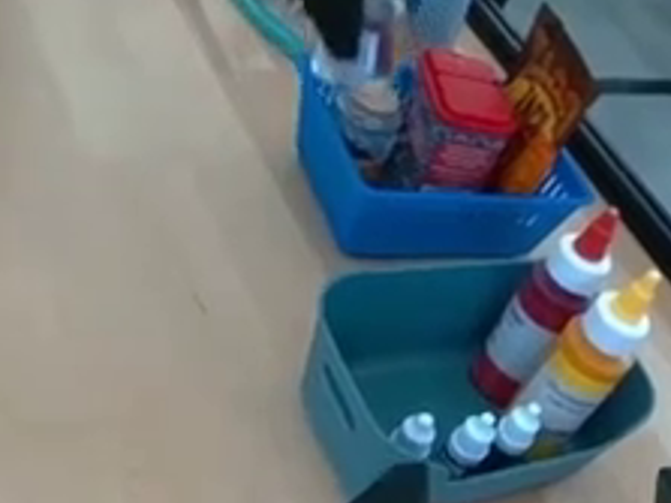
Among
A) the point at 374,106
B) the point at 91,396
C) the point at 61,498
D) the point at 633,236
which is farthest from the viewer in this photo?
the point at 633,236

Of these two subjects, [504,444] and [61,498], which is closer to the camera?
[61,498]

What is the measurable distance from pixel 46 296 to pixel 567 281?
0.233m

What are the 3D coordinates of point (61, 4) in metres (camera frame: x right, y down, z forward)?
(-0.159, -0.144, 0.621)

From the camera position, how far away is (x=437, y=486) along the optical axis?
38.9 cm

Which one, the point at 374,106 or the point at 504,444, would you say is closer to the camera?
the point at 504,444

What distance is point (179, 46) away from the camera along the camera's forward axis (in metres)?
0.630

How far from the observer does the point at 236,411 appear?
44.0cm

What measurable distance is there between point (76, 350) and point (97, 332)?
0.014 meters

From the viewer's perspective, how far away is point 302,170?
1.906 feet

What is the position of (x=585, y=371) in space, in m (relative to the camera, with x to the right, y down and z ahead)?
(0.112, 0.053, 0.423)

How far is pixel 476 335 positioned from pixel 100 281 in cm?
18.6

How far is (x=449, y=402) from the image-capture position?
48.1 centimetres

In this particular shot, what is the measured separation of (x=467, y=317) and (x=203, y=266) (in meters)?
0.134

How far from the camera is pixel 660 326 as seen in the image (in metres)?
0.585

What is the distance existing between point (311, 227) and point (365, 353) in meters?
0.100

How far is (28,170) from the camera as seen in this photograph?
51.1 cm

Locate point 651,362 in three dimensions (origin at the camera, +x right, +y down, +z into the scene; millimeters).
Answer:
(187, 65, 556)

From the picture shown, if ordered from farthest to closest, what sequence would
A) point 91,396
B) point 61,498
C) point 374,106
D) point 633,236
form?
point 633,236, point 374,106, point 91,396, point 61,498

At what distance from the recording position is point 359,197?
0.497 metres

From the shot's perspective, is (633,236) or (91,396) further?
(633,236)

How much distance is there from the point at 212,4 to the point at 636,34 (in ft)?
8.601

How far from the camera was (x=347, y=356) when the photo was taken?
0.467 m
